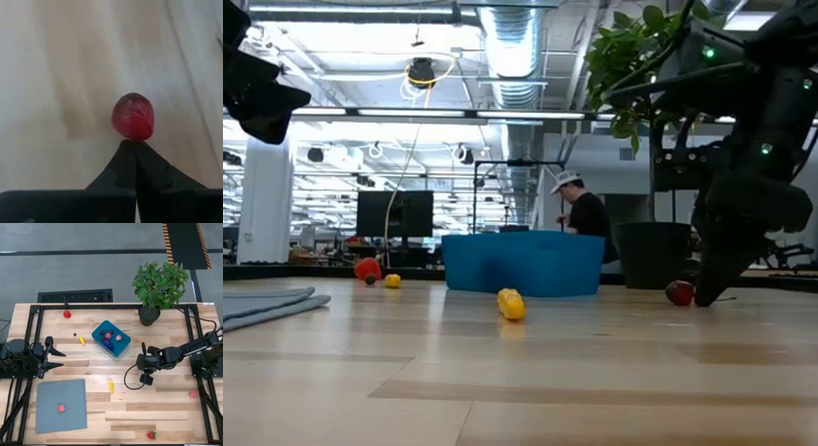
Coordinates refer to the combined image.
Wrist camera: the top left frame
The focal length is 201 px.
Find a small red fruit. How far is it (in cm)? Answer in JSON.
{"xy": [132, 116], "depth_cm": 9.9}
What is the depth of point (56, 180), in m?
0.11
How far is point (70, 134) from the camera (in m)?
0.11
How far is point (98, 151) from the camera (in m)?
0.11
